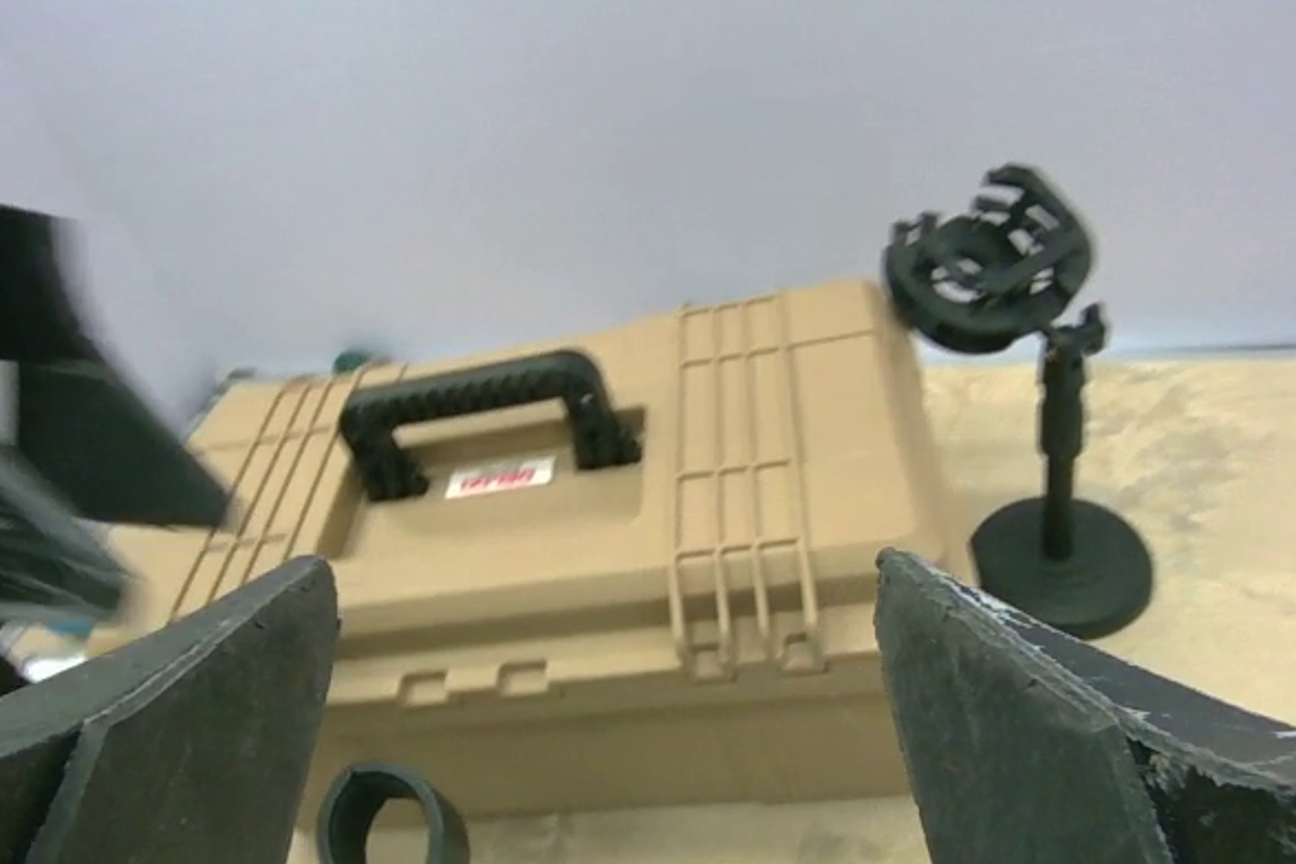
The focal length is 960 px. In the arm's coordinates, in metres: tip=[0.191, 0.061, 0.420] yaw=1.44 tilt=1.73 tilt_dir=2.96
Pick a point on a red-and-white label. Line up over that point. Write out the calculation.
Red-and-white label: pixel (532, 472)
Spot straight below the gripper: below the picture
Gap right in the picture ≈ -0.093 m
Gap up in the picture ≈ 0.298 m
Picture right, in the arm's axes = (cos(yaw), sin(yaw)) = (cos(1.44), sin(1.44)) = (0.130, 0.991)
Picture up, in the arm's axes = (-sin(yaw), cos(yaw)) = (-0.991, 0.130)
Move = gap right × picture right + gap up × picture up = -0.093 × (0.130, 0.991) + 0.298 × (-0.991, 0.130) = (-0.307, -0.053) m
Target = tip + move = (0.191, 0.061) + (-0.307, -0.053) = (-0.116, 0.008) m
Length of the move = √((-0.307)² + (-0.053)²) = 0.312 m
Already lined up (within 0.02 m)? 0.312 ≥ 0.02, so no
